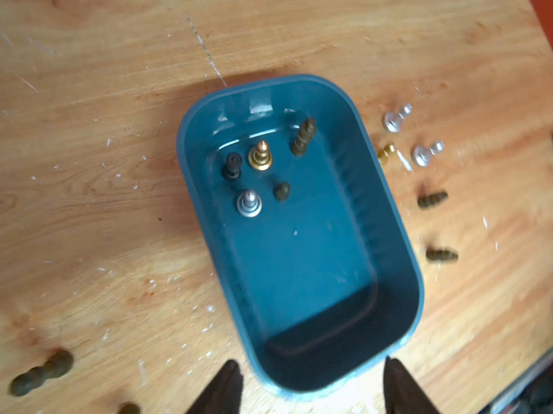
Q: Is the small metal fitting at x=248, y=200 on the gripper's right or left side?
A: Left
Q: Compute the depth of the small metal fitting at x=248, y=200 in camera coordinates.
A: 25.4 cm
